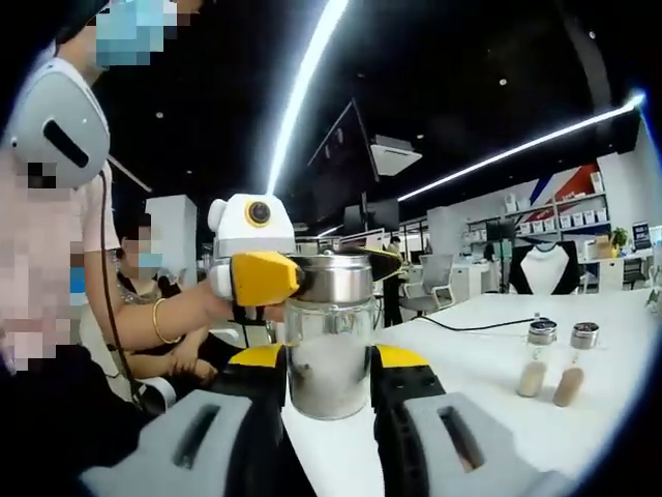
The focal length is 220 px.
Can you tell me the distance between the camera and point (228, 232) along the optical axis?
17.5 cm

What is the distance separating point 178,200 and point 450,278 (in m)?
5.20

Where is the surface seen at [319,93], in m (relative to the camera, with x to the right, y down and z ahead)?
(-0.103, -1.738, 2.019)

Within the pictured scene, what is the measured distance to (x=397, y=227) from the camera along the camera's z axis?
6.739 feet

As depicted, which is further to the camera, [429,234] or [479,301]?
[429,234]

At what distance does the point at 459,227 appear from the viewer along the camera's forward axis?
4798mm

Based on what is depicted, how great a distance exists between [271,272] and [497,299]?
1.15 metres

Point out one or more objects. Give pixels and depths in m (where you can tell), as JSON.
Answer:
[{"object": "black cable", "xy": [467, 329]}, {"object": "white counter", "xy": [486, 395], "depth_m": 0.228}, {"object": "seasoning bottle", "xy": [329, 337], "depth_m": 0.088}]

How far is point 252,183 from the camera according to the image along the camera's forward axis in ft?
14.21

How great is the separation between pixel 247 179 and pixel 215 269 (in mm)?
4512

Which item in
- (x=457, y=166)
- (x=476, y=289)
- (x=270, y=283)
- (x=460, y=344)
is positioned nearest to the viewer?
(x=270, y=283)

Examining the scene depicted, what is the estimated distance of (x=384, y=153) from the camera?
2.94 meters

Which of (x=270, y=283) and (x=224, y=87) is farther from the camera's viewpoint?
(x=224, y=87)

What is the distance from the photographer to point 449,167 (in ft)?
12.11

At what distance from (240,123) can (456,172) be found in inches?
151.33

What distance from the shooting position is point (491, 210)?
4.13m

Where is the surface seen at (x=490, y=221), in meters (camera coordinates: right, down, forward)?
(3.904, -0.637, 4.151)

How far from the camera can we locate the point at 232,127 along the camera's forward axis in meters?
2.47
